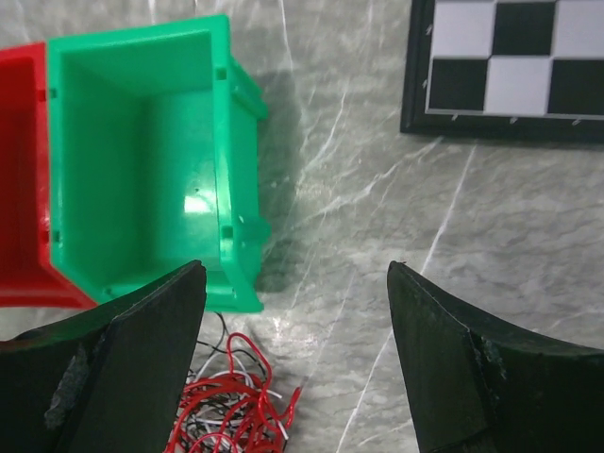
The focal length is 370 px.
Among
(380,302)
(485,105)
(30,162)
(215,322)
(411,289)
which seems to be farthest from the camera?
(30,162)

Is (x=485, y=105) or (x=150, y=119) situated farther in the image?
(x=150, y=119)

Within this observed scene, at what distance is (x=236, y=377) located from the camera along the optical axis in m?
0.273

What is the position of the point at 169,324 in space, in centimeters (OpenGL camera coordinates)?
(-4.2, -3.0, -11.2)

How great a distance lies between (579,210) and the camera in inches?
9.54

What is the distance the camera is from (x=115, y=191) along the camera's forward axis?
26.7 centimetres

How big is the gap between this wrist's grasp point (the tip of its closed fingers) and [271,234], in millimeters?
132

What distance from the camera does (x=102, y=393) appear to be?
0.250 ft

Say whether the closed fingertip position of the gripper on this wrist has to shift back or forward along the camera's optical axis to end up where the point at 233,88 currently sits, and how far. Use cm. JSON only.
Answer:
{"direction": "forward", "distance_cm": 6.2}

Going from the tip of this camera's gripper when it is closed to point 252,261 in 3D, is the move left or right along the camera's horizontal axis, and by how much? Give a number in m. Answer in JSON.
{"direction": "left", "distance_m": 0.033}

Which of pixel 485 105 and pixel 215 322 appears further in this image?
pixel 215 322

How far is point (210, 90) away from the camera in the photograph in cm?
28.7

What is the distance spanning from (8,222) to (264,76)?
0.798 feet

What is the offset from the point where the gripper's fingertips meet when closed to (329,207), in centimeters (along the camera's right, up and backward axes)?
(2.0, 3.1, -12.5)

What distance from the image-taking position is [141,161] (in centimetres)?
29.5

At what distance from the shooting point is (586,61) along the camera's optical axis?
0.222 meters

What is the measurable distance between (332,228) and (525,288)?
0.137 m

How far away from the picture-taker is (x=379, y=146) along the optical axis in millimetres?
267

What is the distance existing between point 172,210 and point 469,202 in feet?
0.733

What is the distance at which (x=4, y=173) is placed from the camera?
0.303 metres

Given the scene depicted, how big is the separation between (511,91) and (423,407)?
0.209 m

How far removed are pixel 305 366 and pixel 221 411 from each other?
66 millimetres

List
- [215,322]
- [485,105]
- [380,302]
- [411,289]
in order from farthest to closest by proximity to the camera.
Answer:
[215,322]
[380,302]
[485,105]
[411,289]

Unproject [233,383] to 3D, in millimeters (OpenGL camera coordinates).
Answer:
(-52, -109, -253)

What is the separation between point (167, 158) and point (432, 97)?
0.203 metres

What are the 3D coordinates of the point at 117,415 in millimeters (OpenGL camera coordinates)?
(-43, -43, -82)

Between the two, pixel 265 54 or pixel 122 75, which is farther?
pixel 265 54
